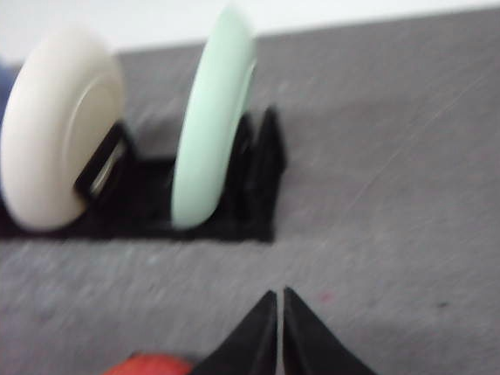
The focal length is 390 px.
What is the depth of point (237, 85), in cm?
27.5
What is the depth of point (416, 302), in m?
0.310
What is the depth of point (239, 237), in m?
0.378
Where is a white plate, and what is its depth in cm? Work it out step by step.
Location: (66, 98)
Edge pixels: (18, 224), (93, 37)
Size in the image = √((93 - 18)² + (224 - 37)²) = 201 px
True size ≈ 17.6 cm
Distance from the camera = focal length × true size / size in the image = 390 × 17.6 / 201 = 34.1 cm
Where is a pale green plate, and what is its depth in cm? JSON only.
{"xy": [217, 100], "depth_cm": 26.2}
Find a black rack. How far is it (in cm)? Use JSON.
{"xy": [128, 205], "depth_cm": 43.5}
